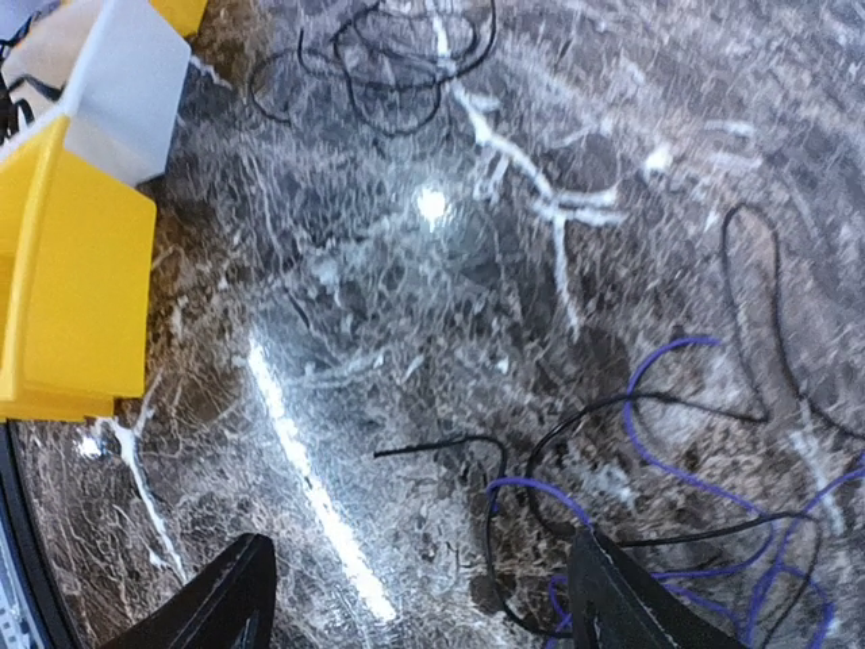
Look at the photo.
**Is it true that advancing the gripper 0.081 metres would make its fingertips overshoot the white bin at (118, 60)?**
No

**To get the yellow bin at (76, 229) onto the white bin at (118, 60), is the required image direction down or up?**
Up

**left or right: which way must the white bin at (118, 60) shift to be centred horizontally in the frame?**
Right

